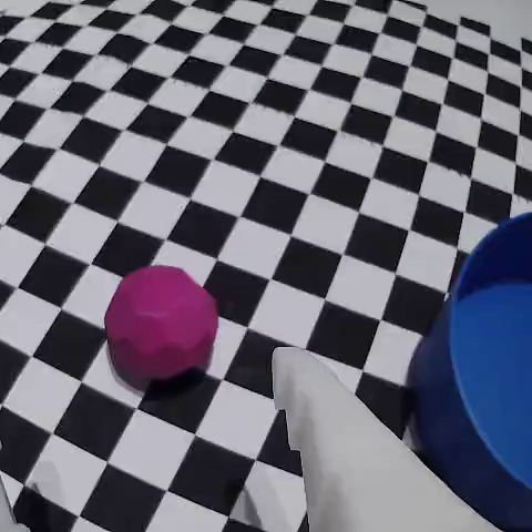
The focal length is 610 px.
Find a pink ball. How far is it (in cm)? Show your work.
Location: (161, 316)
Edges: (161, 266), (161, 378)
Span in the image = 378 - 266 = 112 px
Physical span ≈ 3.3 cm
Depth = focal length · physical span / span in the image = 610 · 3.3 / 112 = 18.0 cm
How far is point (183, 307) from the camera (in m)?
0.170
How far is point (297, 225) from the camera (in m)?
0.221
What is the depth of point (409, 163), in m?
0.239
